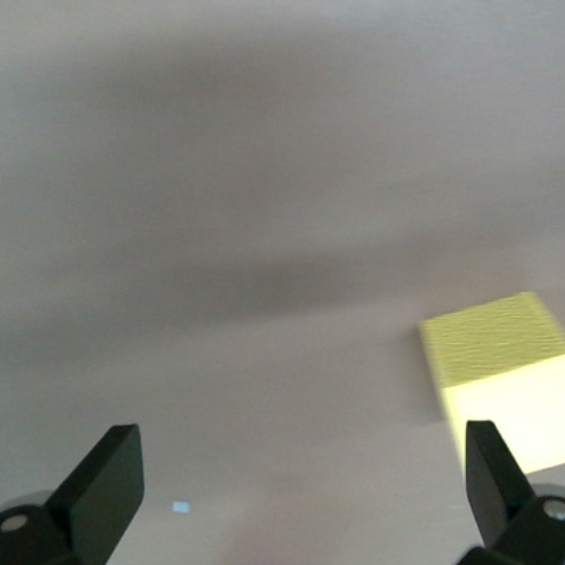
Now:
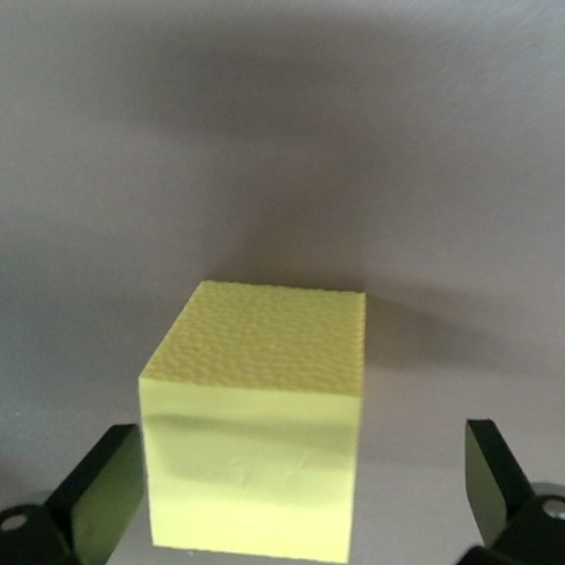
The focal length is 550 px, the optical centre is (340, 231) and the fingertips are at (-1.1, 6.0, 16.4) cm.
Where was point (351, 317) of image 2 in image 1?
[535, 308]
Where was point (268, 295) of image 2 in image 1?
[471, 314]
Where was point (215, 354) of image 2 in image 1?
[474, 360]
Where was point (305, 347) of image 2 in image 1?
[522, 337]
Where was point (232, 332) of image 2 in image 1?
[471, 344]
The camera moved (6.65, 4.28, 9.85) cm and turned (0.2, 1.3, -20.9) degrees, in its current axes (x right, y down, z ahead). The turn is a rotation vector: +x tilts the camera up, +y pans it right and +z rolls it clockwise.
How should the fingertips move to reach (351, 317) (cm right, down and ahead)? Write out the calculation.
Match in image 1: (535, 308)
Lens distortion: small
Without the rotation = (535, 308) rotated by (-0.2, -1.3, 20.9) degrees = (481, 371)
Shift in x = 481 − 351 = 130 px
Pixels from centre = 481 − 340 = 141 px
Depth = (focal length × move right − pixels from centre × move ahead) ÷ shift = (550 × 6.65 − 141 × 9.85) ÷ 130 = (3657.5 − 1388.85) ÷ 130 = 2268.65 ÷ 130 = 17.5 cm
Right of the camera = (x − centre x) × depth ÷ focal length = (351 − 340) × 17.5 ÷ 550 = 0.3 cm
Down from the camera = (y − centre y) × depth ÷ focal length = (317 − 231) × 17.5 ÷ 550 = 2.7 cm
From the fingertips = (right, down, depth) − fingertips = (0.3, 2.7, 17.5) − (-1.1, 6.0, 16.4) = (1.4, -3.3, 1.1) cm
Is that point where the fingertips would close? no
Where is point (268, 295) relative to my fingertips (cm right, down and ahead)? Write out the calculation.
Match in image 1: (471, 314)
Lens distortion: small
Without the rotation = (471, 314) rotated by (-0.2, -1.3, 20.9) degrees = (420, 354)
Shift in x = 420 − 268 = 152 px
Pixels from centre = 420 − 340 = 80 px
Depth = (focal length × move right − pixels from centre × move ahead) ÷ shift = (550 × 6.65 − 80 × 9.85) ÷ 152 = (3657.5 − 788) ÷ 152 = 2869.5 ÷ 152 = 18.9 cm
Right of the camera = (x − centre x) × depth ÷ focal length = (268 − 340) × 18.9 ÷ 550 = -2.5 cm
Down from the camera = (y − centre y) × depth ÷ focal length = (295 − 231) × 18.9 ÷ 550 = 2.2 cm
From the fingertips = (right, down, depth) − fingertips = (-2.5, 2.2, 18.9) − (-1.1, 6.0, 16.4) = (-1.4, -3.8, 2.5) cm
Is that point where the fingertips would close? no
